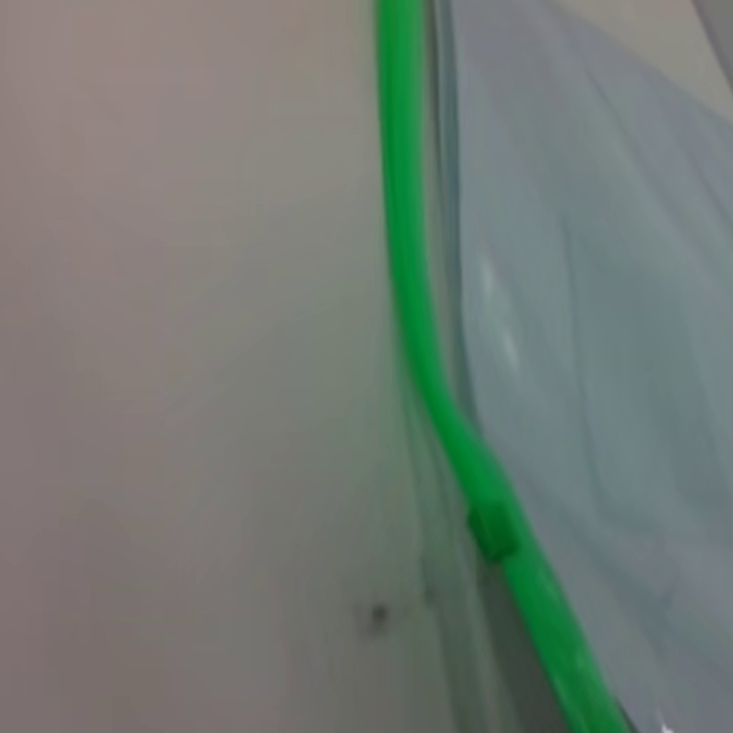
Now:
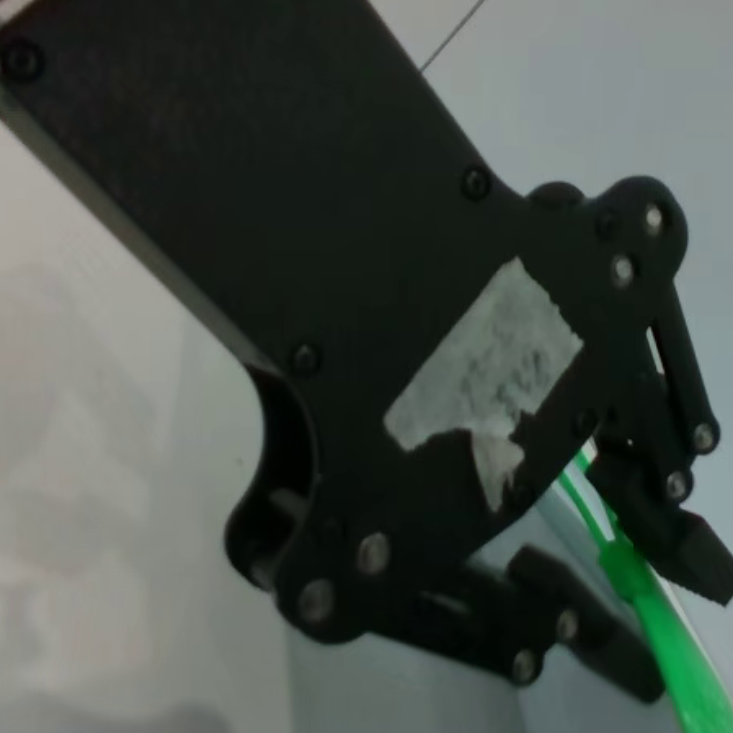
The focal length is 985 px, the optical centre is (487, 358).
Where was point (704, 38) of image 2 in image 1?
out of view
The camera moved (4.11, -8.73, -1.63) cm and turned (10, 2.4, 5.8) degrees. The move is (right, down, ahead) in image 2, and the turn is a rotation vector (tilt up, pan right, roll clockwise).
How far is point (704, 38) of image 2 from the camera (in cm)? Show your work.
Same point in image 1: out of view, so can't triangulate
Depth by eye ≈ 50.1 cm
